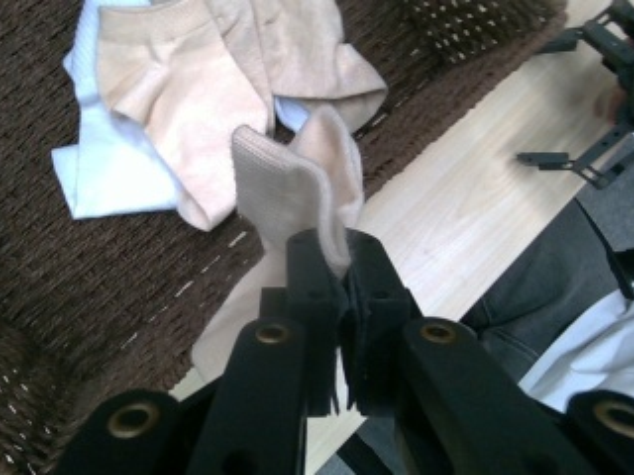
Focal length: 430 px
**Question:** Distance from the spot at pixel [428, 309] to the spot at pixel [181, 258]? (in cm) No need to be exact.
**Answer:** 22 cm.

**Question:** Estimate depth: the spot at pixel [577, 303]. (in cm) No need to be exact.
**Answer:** 53 cm.

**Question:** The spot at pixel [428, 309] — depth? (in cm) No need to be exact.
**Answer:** 38 cm.

